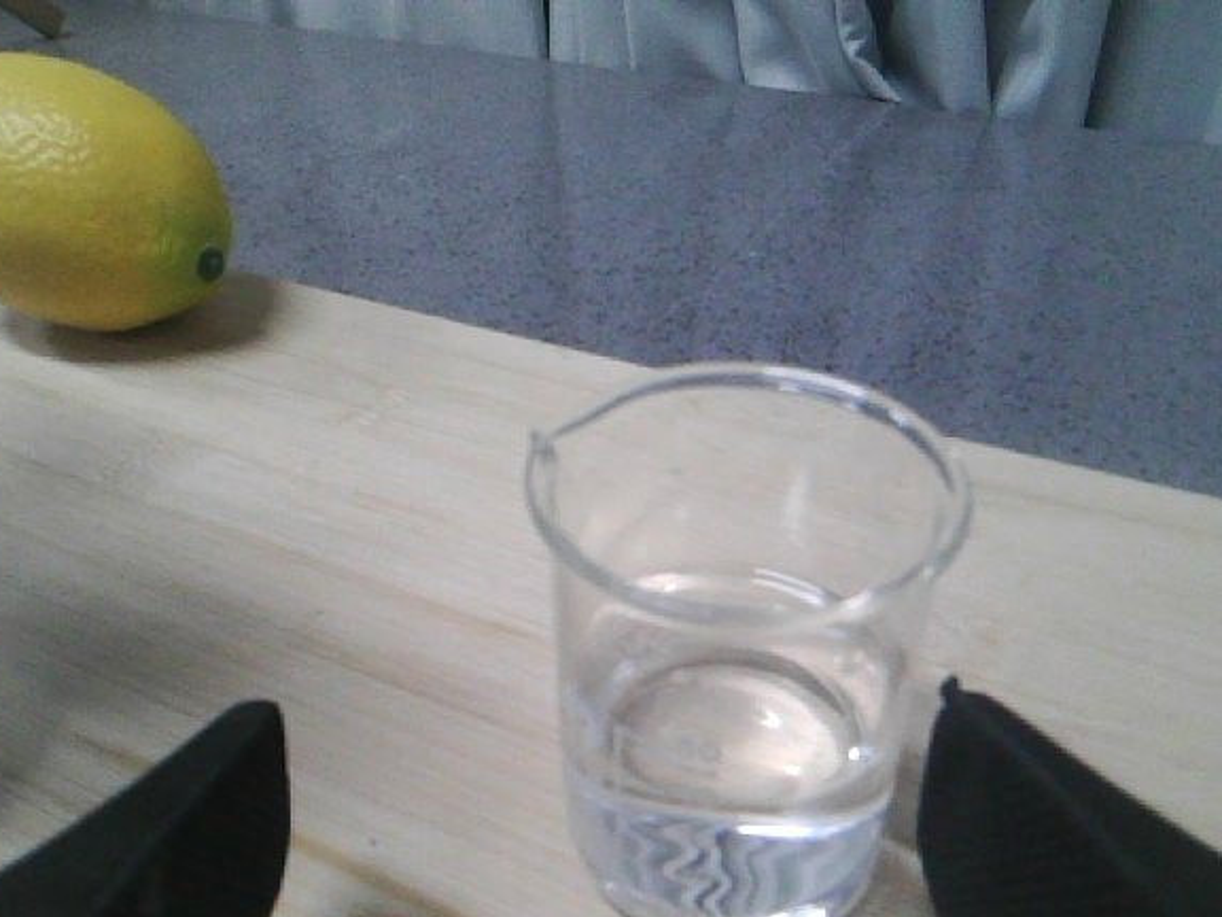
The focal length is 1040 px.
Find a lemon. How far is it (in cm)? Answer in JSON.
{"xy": [83, 213], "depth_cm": 24.1}
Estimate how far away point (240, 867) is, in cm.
9.6
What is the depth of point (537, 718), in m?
0.167
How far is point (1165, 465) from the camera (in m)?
0.253
